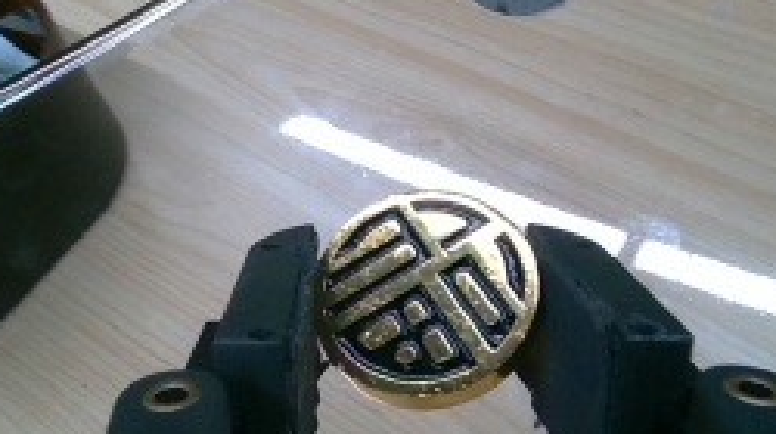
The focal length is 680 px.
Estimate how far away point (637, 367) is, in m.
0.069
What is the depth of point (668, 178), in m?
0.236
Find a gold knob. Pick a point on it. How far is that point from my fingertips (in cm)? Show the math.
Where the fingertips would meet: pixel (415, 268), depth ≈ 11.2 cm
Gold knob: pixel (423, 286), depth ≈ 9.3 cm
Ahead = object depth - fingertip depth = 9.3 - 11.2 = -1.9 cm
Right of the fingertips ≈ 0.0 cm
Down from the fingertips ≈ 0.1 cm
Straight-line distance = √(ahead² + right² + down²) = √((-1.9)² + 0.0² + 0.1²) = 1.9 cm
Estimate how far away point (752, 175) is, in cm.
23.3
